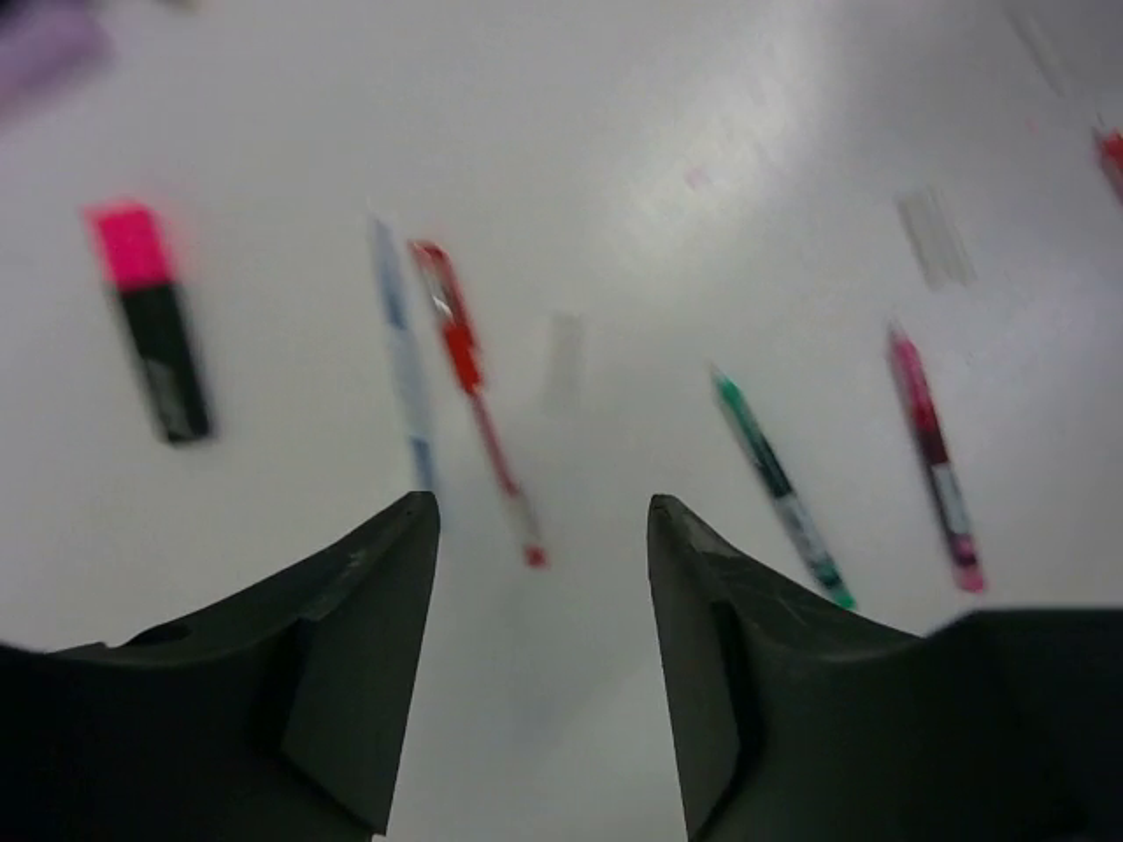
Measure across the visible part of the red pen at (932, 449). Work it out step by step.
Real span ~ 11.8 cm
Edges: (897, 329), (974, 591)
Span in pixels = sqrt((974 - 897)**2 + (591 - 329)**2) = 273 px
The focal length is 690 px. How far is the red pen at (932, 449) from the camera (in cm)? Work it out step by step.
Depth = focal length * real span / span in pixels = 690 * 11.8 / 273 = 29.8 cm
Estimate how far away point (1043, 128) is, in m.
0.260
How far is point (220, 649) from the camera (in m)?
0.066
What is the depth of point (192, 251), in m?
0.302
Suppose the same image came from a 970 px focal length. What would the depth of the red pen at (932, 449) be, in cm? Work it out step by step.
Depth = focal length * real span / span in pixels = 970 * 11.8 / 273 = 41.9 cm
